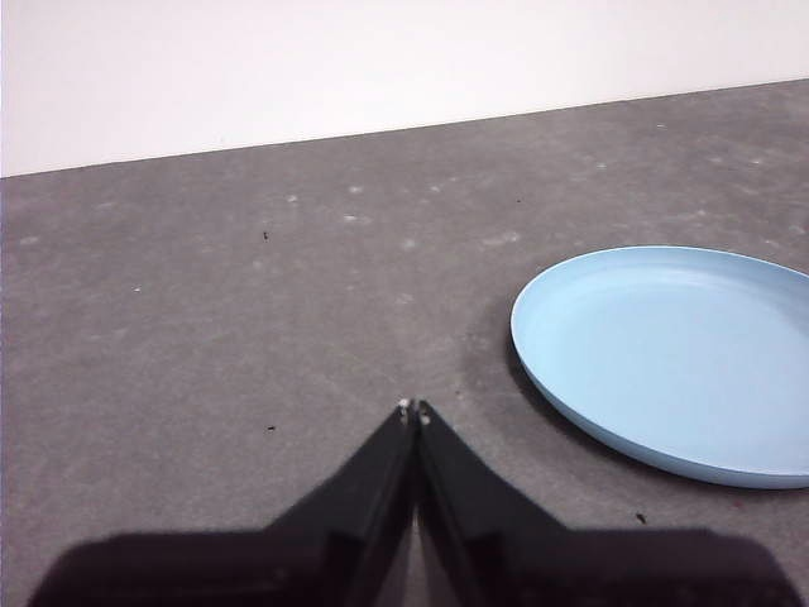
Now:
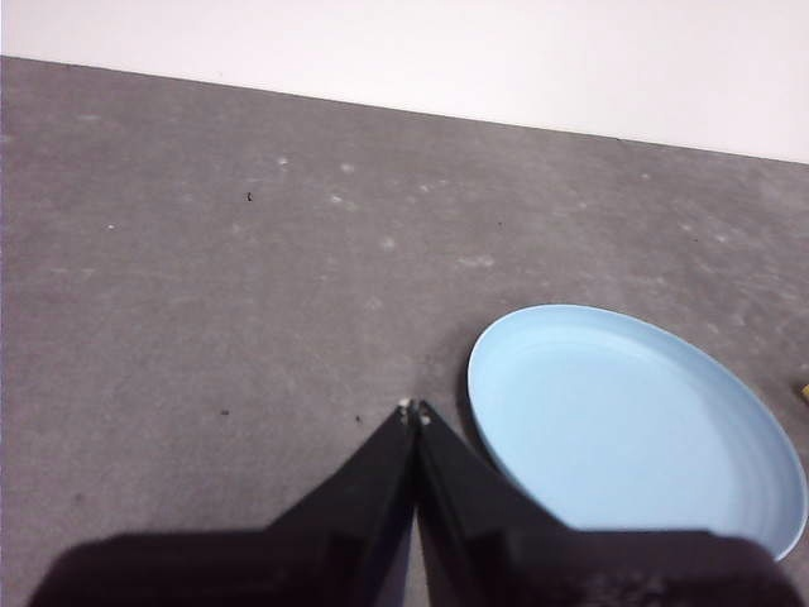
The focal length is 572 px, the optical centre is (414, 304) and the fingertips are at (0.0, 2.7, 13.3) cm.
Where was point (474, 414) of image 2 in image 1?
[531, 375]
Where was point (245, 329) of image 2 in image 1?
[280, 349]
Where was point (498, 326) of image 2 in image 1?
[533, 287]
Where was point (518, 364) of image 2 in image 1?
[566, 319]
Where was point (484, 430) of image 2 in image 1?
[547, 387]
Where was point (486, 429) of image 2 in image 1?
[547, 386]
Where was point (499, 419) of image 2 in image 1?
[559, 372]
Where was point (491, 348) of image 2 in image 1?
[531, 310]
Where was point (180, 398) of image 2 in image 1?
[224, 424]
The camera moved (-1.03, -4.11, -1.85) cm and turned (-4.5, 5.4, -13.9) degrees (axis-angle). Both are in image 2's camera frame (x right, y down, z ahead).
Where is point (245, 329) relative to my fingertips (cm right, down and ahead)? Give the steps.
In image 1: (280, 349)
Lens distortion: small
Corrected for the turn = (280, 349) rotated by (4.5, -5.4, 13.9) degrees = (221, 264)
Disparity in y = 264 − 329 = -65 px
Pixels from centre = 264 − 304 = -40 px
Depth = (focal length × move down − pixels from centre × move ahead) / disparity = (572 × (-4.11) − (-40) × (-1.85)) / (-65) = (-2350.92 − 74) / (-65) = -2424.92 / (-65) = 37.3 cm
Right of the camera = (x − centre x) × depth / focal length = (245 − 414) × 37.3 / 572 = -11.0 cm
Down from the camera = (y − centre y) × depth / focal length = (329 − 304) × 37.3 / 572 = 1.6 cm
From the fingertips = (right, down, depth) − fingertips = (-11.0, 1.6, 37.3) − (0.0, 2.7, 13.3) = (-11.0, -1.1, 24.0) cm
Between the fingers? no
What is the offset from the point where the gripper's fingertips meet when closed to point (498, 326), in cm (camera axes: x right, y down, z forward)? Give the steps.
In image 1: (533, 287)
Lens distortion: small
Corrected for the turn = (533, 287) rotated by (4.5, -5.4, 13.9) degrees = (484, 265)
Disparity in y = 265 − 326 = -61 px
Pixels from centre = 265 − 304 = -39 px
Depth = (focal length × move down − pixels from centre × move ahead) / disparity = (572 × (-4.11) − (-39) × (-1.85)) / (-61) = (-2350.92 − 72.15) / (-61) = -2423.07 / (-61) = 39.7 cm
Right of the camera = (x − centre x) × depth / focal length = (498 − 414) × 39.7 / 572 = 5.8 cm
Down from the camera = (y − centre y) × depth / focal length = (326 − 304) × 39.7 / 572 = 1.5 cm
From the fingertips = (right, down, depth) − fingertips = (5.8, 1.5, 39.7) − (0.0, 2.7, 13.3) = (5.8, -1.2, 26.4) cm
Between the fingers? no
